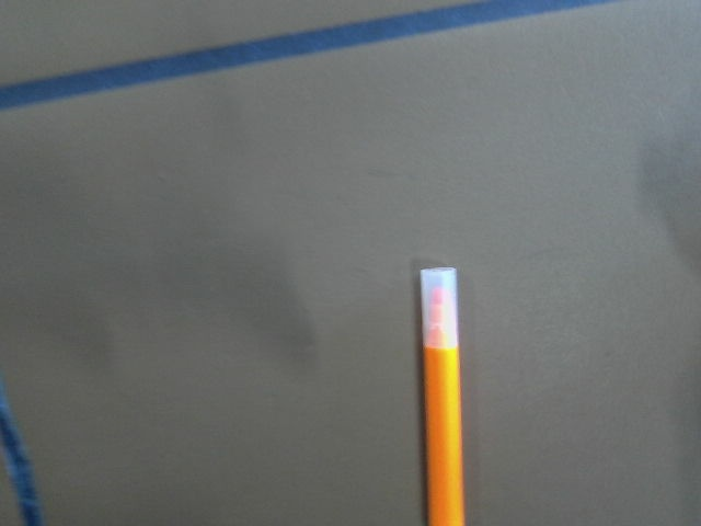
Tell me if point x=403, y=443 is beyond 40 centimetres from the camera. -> no
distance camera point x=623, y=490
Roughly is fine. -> 26 centimetres
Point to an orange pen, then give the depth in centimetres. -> x=444, y=437, 25 centimetres
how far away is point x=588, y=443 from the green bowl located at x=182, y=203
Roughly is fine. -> can't see any green bowl
